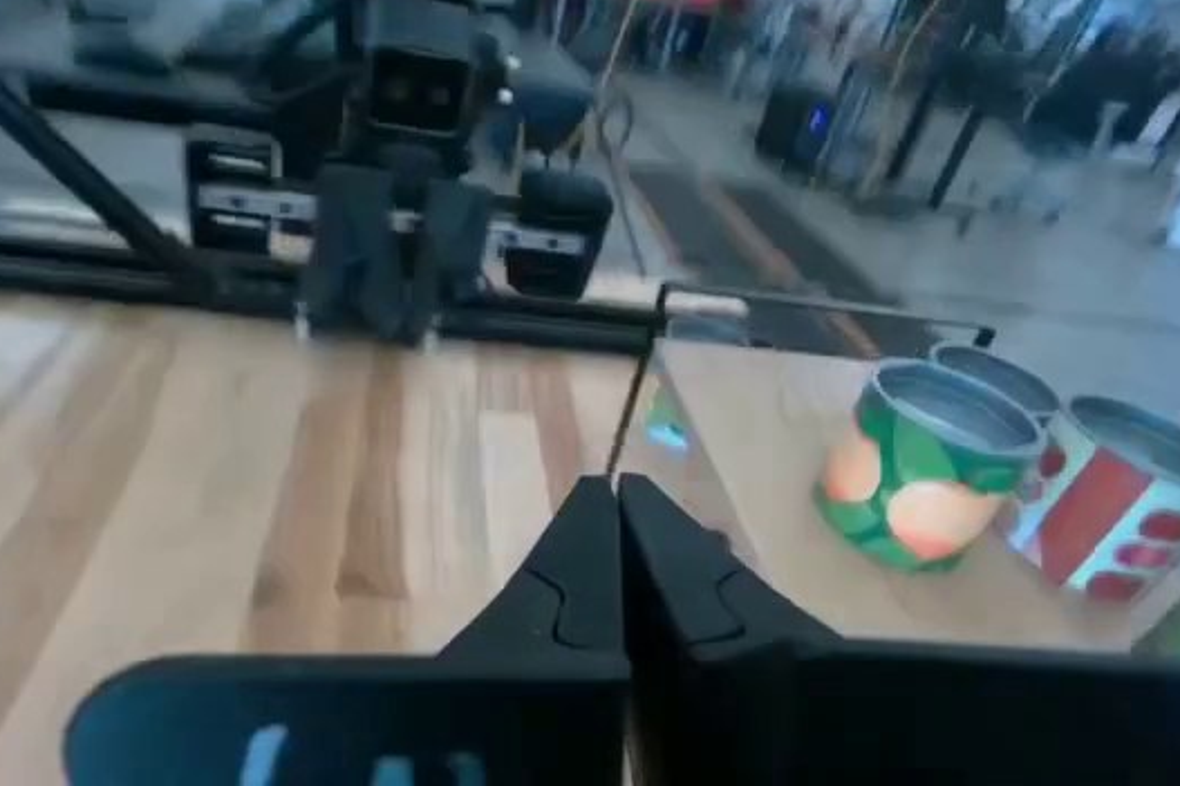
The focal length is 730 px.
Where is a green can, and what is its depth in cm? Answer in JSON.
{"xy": [937, 451], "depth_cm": 25.4}
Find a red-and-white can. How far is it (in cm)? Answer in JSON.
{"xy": [1136, 491], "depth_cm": 25.8}
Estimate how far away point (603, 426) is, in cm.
58.0
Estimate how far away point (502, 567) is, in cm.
43.8
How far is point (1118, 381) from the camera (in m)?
2.87
